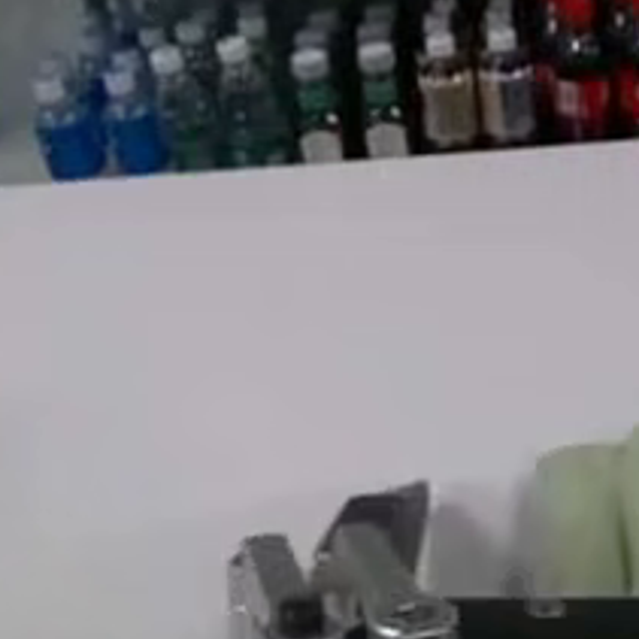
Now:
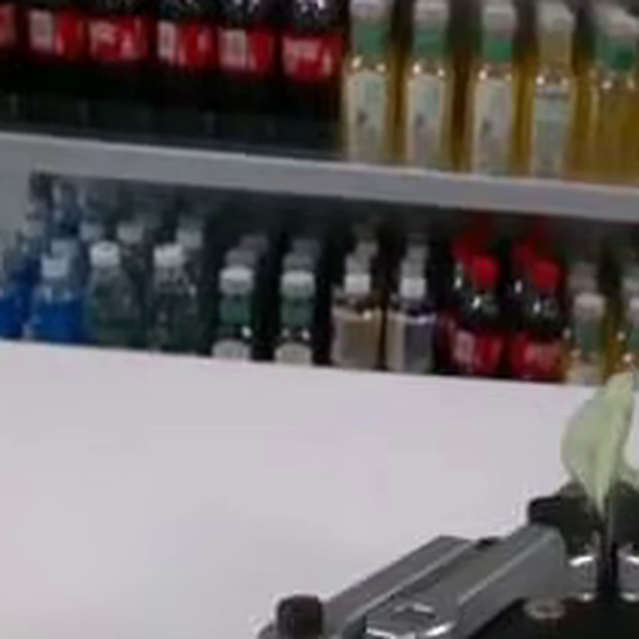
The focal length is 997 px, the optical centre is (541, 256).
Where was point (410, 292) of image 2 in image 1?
[499, 46]
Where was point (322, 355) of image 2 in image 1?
[416, 133]
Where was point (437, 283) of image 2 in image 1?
[528, 30]
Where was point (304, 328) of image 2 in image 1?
[392, 105]
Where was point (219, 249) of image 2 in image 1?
[286, 33]
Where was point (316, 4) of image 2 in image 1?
out of view
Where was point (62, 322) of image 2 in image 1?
[140, 141]
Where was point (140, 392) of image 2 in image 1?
[150, 234]
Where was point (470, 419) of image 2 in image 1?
[576, 206]
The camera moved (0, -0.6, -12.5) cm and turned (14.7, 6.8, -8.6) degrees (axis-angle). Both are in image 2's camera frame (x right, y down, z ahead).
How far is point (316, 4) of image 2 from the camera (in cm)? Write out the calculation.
Same point in image 1: out of view, so can't triangulate
Depth by eye ~ 113.0 cm
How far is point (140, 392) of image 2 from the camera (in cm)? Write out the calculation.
Same point in image 1: (150, 234)
Lens distortion: small
With the camera's turn undone = (150, 234) rotated by (-14.7, -6.8, 8.6) degrees = (-15, 426)
Disparity in x = -15 - 140 = -155 px
Pixels from centre = -15 - 541 = -556 px
Depth = (focal length * move right - pixels from centre * move ahead) / disparity = (997 * 0 - (-556) * (-12.5)) / (-155) = (0 - 6950) / (-155) = -6950 / (-155) = 44.8 cm
